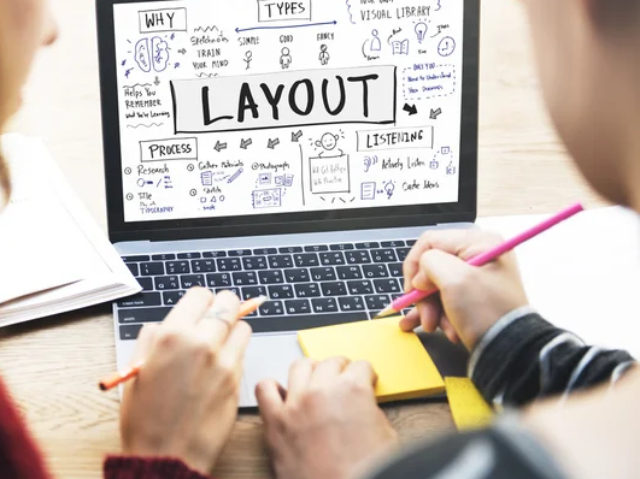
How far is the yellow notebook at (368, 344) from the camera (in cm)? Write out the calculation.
Edges: (298, 334), (444, 393)
Physical span ≈ 10.4 cm
Span in the image = √((444 - 298)² + (393 - 334)²) = 157 px
Focal length ≈ 2070 px
Depth = focal length × physical span / span in the image = 2070 × 10.4 / 157 = 137.1 cm
